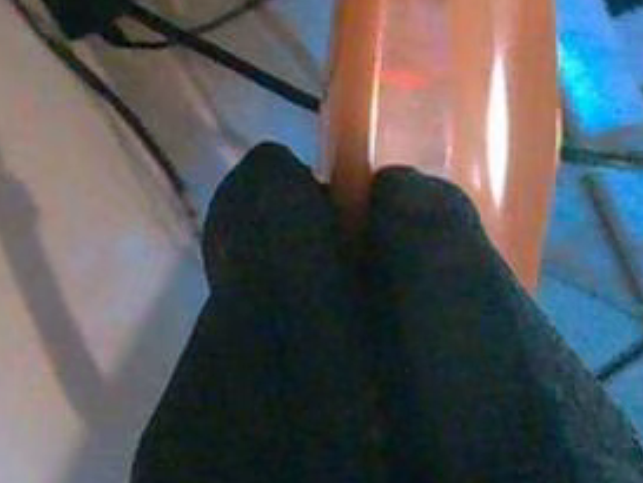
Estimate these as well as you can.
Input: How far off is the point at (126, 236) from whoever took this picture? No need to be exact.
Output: 0.40 m
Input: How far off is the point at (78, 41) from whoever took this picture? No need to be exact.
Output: 0.43 m
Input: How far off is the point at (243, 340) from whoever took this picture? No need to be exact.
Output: 0.07 m
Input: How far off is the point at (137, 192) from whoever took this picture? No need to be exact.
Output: 0.43 m
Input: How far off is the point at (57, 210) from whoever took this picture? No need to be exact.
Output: 0.34 m
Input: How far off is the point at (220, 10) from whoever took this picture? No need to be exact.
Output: 0.46 m
